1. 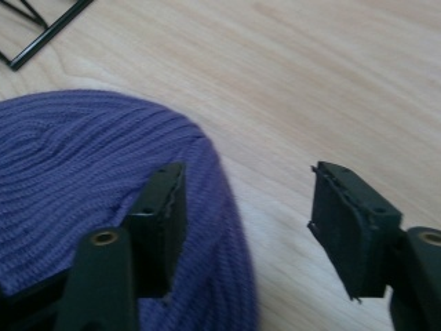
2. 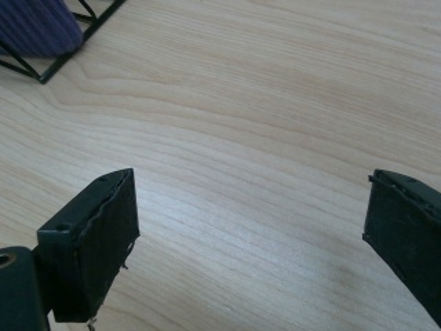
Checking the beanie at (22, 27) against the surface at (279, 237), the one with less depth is the surface at (279, 237).
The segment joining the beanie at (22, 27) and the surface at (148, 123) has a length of 11 centimeters.
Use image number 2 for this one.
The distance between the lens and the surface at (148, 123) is 18 centimeters.
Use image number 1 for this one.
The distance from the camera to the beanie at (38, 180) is 13 centimeters.
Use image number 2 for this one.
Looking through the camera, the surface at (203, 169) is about 16 centimeters away.
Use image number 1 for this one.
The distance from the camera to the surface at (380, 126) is 16 centimeters.
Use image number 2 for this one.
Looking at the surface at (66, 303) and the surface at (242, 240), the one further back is the surface at (242, 240).
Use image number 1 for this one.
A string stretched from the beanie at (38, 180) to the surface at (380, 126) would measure 17 centimeters.
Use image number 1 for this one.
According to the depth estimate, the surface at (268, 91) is 17 centimeters from the camera.
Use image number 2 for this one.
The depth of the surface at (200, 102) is 18 centimeters.
